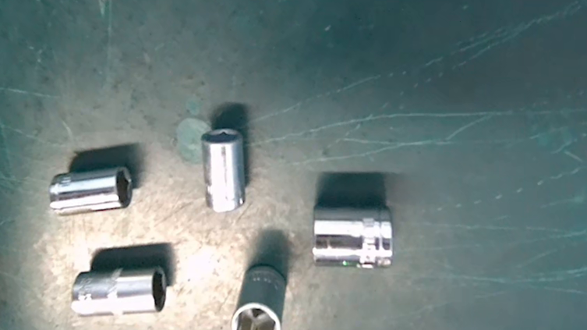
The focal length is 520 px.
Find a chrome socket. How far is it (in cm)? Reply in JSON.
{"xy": [127, 289], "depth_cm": 15.5}
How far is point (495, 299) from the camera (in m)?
0.15
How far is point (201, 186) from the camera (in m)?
0.15
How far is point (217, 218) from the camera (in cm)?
15.7
